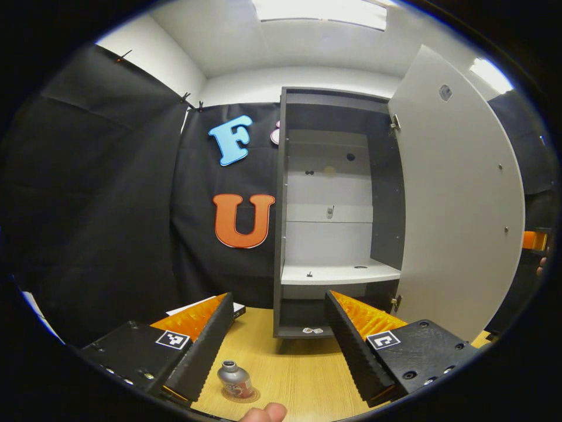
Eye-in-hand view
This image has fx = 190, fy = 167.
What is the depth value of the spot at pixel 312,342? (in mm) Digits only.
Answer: 506
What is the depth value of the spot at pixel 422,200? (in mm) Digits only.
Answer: 365
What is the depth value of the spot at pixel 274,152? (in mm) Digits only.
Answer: 979
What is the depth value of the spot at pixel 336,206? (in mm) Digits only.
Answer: 709
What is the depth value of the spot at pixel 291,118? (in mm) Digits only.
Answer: 621
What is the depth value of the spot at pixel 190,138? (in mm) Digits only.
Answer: 952
